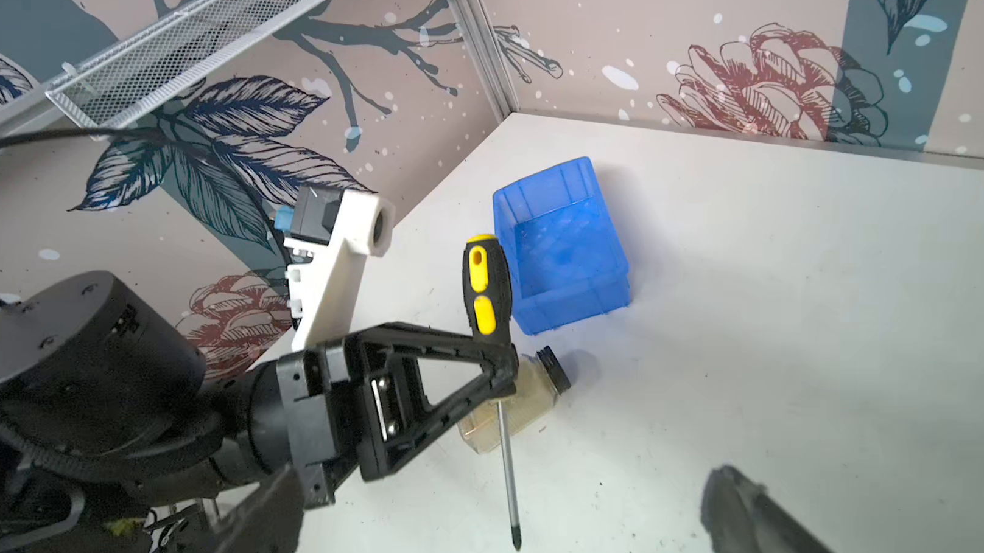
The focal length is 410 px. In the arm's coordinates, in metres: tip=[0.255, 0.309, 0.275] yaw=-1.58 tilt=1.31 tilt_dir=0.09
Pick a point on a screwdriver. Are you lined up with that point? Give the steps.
Screwdriver: at (486, 264)
Spot straight below the gripper: below the image
Error right in the image ≈ -0.025 m
Error up in the image ≈ 0.122 m
Image right, in the arm's axes = (cos(yaw), sin(yaw)) = (cos(-1.58), sin(-1.58)) = (-0.009, -1.000)
Image up, in the arm's axes = (-sin(yaw), cos(yaw)) = (1.000, -0.009)
Move = error right · image right + error up · image up = -0.025 · (-0.009, -1.000) + 0.122 · (1.000, -0.009) = (0.122, 0.024) m
New position = tip + move = (0.255, 0.309) + (0.122, 0.024) = (0.377, 0.333) m
Distance to move = √(0.122² + 0.024²) = 0.124 m
Lined up (within 0.02 m)? 0.124 ≥ 0.02, so no
